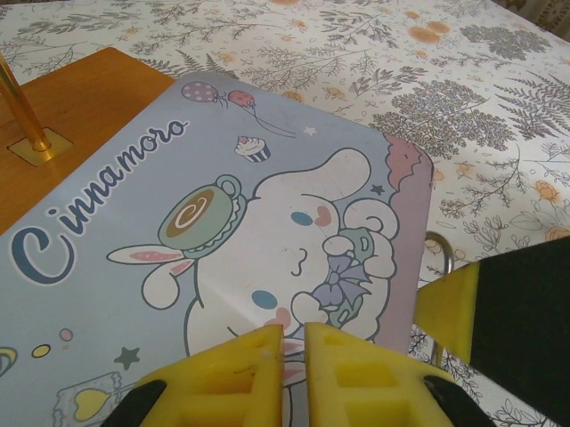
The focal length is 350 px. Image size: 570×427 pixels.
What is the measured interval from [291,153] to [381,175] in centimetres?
3.9

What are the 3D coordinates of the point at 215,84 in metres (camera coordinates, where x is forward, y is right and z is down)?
(0.167, -0.035, -0.063)

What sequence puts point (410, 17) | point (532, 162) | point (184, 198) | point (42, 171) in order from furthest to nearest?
point (410, 17) → point (532, 162) → point (42, 171) → point (184, 198)

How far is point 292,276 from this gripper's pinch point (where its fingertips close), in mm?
24

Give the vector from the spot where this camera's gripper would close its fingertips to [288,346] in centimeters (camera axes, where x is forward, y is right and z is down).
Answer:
(0.5, -0.2, 0.4)

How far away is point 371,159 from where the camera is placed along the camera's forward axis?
0.501ft

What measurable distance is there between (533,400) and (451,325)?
0.030 meters

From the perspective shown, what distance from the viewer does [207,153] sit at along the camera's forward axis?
140 mm

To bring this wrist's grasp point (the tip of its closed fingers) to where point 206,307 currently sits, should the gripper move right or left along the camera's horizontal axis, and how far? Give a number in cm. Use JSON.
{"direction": "left", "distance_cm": 2.6}

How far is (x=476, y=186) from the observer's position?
0.265 meters

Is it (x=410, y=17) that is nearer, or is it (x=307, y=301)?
(x=307, y=301)

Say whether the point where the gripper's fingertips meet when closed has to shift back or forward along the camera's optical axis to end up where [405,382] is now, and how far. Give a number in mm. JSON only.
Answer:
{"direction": "back", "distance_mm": 32}

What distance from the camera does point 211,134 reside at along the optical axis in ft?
0.481

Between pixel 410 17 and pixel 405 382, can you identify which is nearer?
pixel 405 382

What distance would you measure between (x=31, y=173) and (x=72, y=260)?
0.122 meters

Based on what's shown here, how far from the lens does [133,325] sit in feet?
0.324

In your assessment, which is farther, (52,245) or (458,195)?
(458,195)

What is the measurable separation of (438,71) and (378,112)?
0.396 feet

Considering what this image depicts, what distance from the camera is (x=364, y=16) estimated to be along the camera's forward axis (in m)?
0.432

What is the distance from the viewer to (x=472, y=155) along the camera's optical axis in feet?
0.947

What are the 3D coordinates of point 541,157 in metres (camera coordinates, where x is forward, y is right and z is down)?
(0.301, 0.223, -0.050)

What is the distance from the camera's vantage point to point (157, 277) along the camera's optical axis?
108 mm

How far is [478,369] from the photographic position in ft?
0.355

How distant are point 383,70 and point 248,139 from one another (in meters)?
0.261

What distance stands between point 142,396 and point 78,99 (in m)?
0.238

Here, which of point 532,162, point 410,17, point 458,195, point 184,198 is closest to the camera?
point 184,198

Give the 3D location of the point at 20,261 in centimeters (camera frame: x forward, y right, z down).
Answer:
(10.2, -8.0, 1.4)
